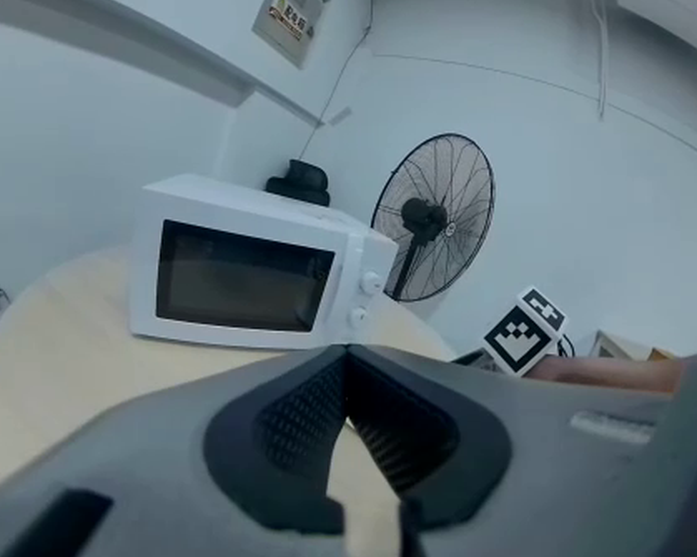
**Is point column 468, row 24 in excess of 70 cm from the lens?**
yes

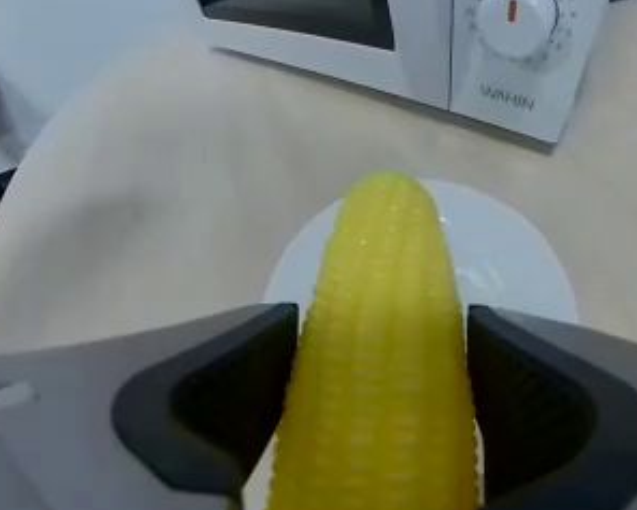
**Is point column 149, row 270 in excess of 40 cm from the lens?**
no

